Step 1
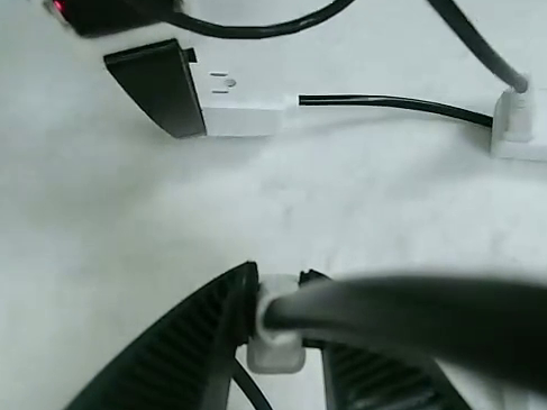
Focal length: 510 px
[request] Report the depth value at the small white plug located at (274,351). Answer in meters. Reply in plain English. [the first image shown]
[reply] Measured from the camera, the small white plug located at (274,351) is 0.120 meters away.
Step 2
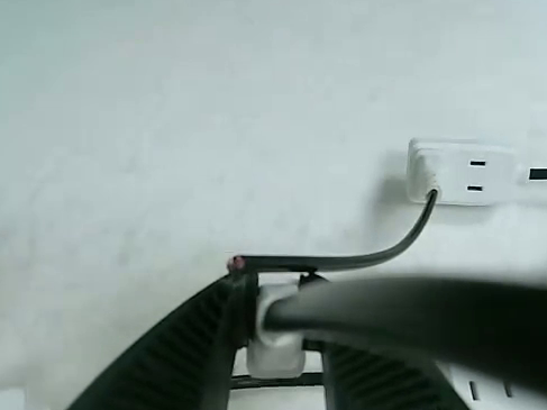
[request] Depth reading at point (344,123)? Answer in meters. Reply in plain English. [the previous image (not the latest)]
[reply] The z-distance from the camera to point (344,123) is 0.273 meters.
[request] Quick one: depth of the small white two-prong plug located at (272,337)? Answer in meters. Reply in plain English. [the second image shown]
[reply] The distance from the camera to the small white two-prong plug located at (272,337) comes out to 0.117 meters.
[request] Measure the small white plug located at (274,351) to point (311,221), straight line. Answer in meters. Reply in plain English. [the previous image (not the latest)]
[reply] The distance from the small white plug located at (274,351) to point (311,221) is 0.130 meters.
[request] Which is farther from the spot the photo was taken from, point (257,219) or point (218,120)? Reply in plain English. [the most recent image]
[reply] Depth comparison of point (257,219) and point (218,120): the farther is point (218,120).
